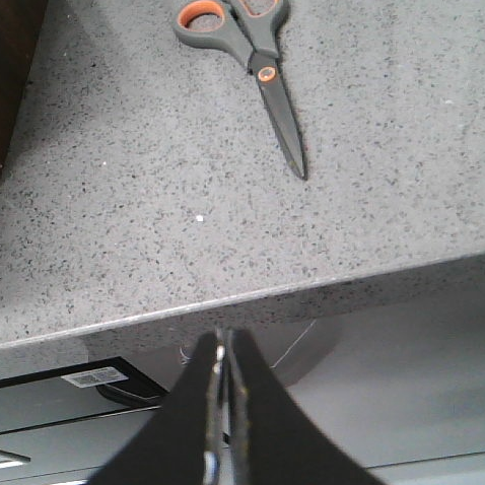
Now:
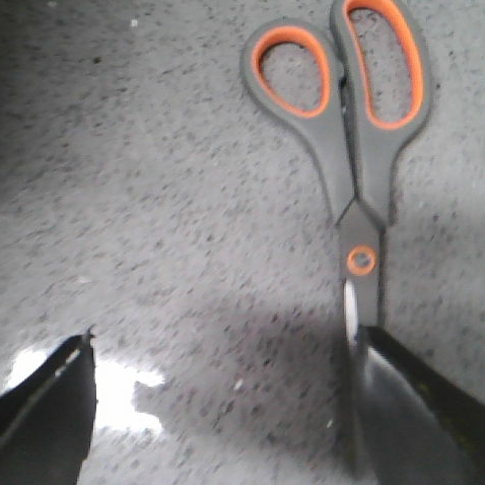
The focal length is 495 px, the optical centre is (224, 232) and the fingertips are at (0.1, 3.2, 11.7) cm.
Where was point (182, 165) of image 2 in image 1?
[152, 86]
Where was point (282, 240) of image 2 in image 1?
[221, 93]
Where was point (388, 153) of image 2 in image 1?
[267, 25]
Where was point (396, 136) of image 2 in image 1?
[268, 16]
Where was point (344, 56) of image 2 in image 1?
[228, 0]
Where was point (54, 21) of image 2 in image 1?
[67, 60]
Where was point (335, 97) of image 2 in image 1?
[229, 17]
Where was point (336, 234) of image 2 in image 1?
[253, 78]
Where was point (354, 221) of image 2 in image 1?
[257, 61]
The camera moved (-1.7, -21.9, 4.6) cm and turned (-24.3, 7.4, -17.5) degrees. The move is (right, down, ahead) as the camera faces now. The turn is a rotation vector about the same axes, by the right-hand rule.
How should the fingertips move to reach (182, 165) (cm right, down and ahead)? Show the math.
Same point in image 1: (152, 86)
Lens distortion: small
Without the rotation = (152, 86) rotated by (24.3, -7.4, 17.5) degrees = (157, -233)
Shift in y = -233 - 165 = -398 px
Pixels from centre = -233 - 232 = -465 px
Depth = (focal length · move down - pixels from centre · move ahead) / shift = (495 · (-21.9) - (-465) · 4.6) / (-398) = (-10840.5 - (-2139)) / (-398) = -8701.5 / (-398) = 21.9 cm
Right of the camera = (x - centre x) · depth / focal length = (182 - 224) · 21.9 / 495 = -1.9 cm
Down from the camera = (y - centre y) · depth / focal length = (165 - 232) · 21.9 / 495 = -3.0 cm
From the fingertips = (right, down, depth) - fingertips = (-1.9, -3.0, 21.9) - (0.1, 3.2, 11.7) = (-2.0, -6.2, 10.2) cm
Between the fingers? no
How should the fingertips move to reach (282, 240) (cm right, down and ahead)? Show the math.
Same point in image 1: (221, 93)
Lens distortion: small
Without the rotation = (221, 93) rotated by (24.3, -7.4, 17.5) degrees = (239, -184)
Shift in y = -184 - 240 = -424 px
Pixels from centre = -184 - 232 = -416 px
Depth = (focal length · move down - pixels from centre · move ahead) / shift = (495 · (-21.9) - (-416) · 4.6) / (-424) = (-10840.5 - (-1913.6)) / (-424) = -8926.9 / (-424) = 21.1 cm
Right of the camera = (x - centre x) · depth / focal length = (282 - 224) · 21.1 / 495 = 2.5 cm
Down from the camera = (y - centre y) · depth / focal length = (240 - 232) · 21.1 / 495 = 0.3 cm
From the fingertips = (right, down, depth) - fingertips = (2.5, 0.3, 21.1) - (0.1, 3.2, 11.7) = (2.4, -2.9, 9.4) cm
Between the fingers? no
